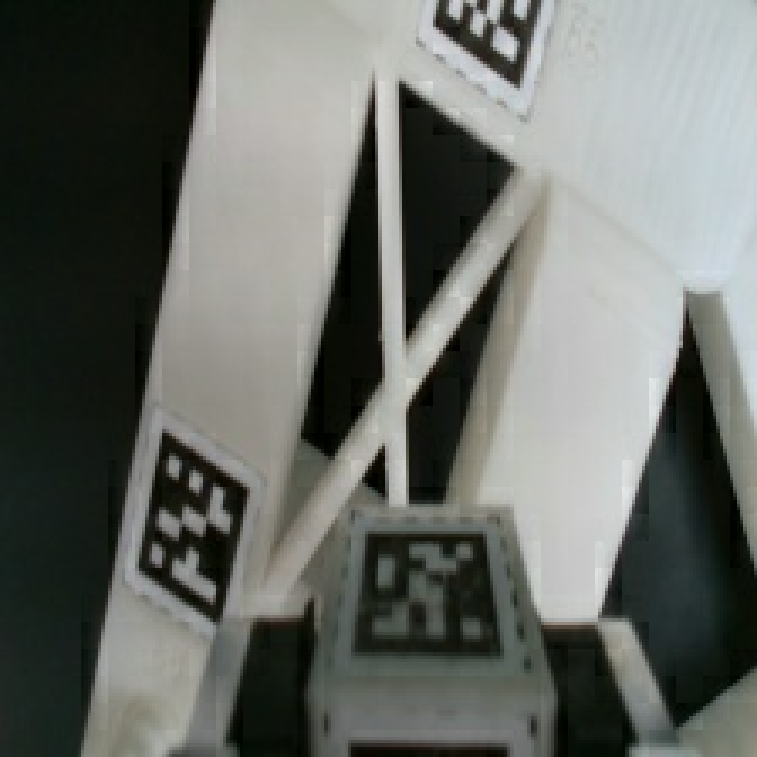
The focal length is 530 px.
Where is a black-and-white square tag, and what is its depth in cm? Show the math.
Position in the image: (197, 501)
Edge pixels: (135, 511), (251, 537)
Span in the image = sqrt((251 - 135)^2 + (537 - 511)^2) = 119 px
Real span: about 2.7 cm
Distance = focal length * real span / span in the image = 530 * 2.7 / 119 = 12.0 cm
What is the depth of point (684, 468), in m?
0.214
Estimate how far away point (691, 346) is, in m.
0.208
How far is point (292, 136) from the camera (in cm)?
11.4
